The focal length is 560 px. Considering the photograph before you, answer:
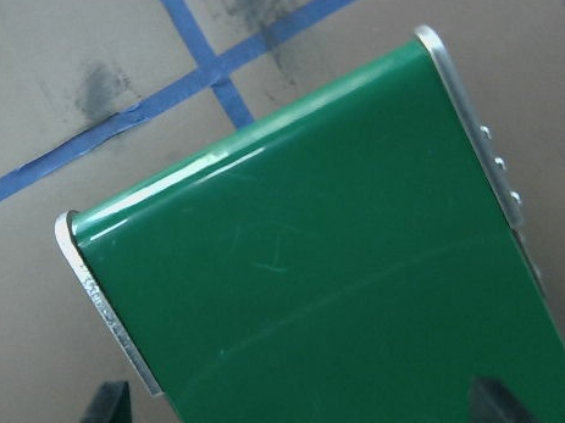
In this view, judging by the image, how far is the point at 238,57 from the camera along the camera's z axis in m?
0.268

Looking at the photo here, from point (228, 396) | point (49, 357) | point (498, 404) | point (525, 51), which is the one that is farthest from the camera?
point (49, 357)

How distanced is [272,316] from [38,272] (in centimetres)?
14.3

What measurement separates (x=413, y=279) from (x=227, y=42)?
0.140 metres

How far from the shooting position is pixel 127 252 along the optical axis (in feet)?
0.701

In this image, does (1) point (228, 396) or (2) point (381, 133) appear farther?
(1) point (228, 396)

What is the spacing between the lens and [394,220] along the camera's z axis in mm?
213

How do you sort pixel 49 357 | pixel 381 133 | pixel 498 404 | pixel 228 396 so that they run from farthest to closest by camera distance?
pixel 49 357, pixel 228 396, pixel 381 133, pixel 498 404

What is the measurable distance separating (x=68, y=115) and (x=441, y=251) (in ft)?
0.610

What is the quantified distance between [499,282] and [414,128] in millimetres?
67

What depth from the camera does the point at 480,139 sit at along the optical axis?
0.676 feet

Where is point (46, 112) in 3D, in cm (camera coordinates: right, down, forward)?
(-11.7, -4.9, 27.3)

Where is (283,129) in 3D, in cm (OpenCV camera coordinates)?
(0.0, -3.0, 20.7)

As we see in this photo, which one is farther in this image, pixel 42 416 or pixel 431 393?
pixel 42 416

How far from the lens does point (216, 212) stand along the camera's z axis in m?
0.211

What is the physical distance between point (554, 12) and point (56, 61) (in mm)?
238

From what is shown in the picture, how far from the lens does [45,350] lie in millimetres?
301

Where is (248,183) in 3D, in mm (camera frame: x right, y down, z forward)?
(-13, -10, 209)

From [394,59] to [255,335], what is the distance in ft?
0.384

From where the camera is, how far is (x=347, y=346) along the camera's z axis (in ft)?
0.733

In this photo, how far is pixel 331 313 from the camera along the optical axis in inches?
8.68

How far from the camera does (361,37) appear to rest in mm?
267

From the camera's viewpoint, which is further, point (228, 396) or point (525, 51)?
point (525, 51)
